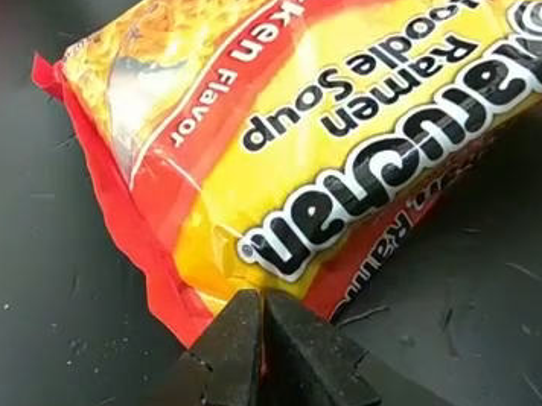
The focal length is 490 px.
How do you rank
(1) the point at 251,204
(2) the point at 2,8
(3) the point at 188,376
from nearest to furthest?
(3) the point at 188,376 → (1) the point at 251,204 → (2) the point at 2,8

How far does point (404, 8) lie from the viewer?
0.117m

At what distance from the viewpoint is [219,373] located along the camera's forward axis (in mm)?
66

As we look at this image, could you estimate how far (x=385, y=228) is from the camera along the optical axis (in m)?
0.111

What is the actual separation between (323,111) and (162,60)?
48 mm

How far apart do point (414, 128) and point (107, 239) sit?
89 millimetres

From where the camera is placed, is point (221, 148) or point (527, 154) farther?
point (527, 154)

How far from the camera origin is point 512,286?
11.4 cm

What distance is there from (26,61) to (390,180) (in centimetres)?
18.0

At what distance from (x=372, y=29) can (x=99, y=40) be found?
0.075 metres

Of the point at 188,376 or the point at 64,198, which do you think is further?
the point at 64,198

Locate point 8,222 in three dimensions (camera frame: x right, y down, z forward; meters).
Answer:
(-0.085, 0.006, 0.150)

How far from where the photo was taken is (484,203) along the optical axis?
0.129 metres

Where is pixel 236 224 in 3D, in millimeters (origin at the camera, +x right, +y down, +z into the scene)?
(-7, 4, 100)

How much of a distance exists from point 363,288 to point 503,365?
3.2cm

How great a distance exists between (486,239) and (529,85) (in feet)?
0.123

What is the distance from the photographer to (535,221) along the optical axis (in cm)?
12.4

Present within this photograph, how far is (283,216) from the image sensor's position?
0.319 feet

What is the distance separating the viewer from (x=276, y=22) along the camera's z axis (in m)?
0.121

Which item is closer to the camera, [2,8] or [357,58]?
[357,58]

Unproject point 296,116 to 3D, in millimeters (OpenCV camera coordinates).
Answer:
(5, -18, 106)

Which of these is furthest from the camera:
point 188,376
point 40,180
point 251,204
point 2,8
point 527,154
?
point 2,8

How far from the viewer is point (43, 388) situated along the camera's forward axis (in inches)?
4.48
